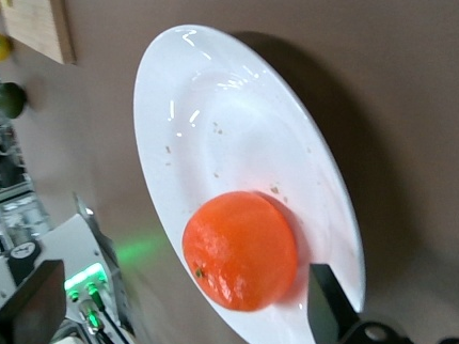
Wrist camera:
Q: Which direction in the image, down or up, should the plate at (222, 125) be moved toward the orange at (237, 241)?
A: down
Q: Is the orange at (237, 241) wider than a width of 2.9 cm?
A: yes
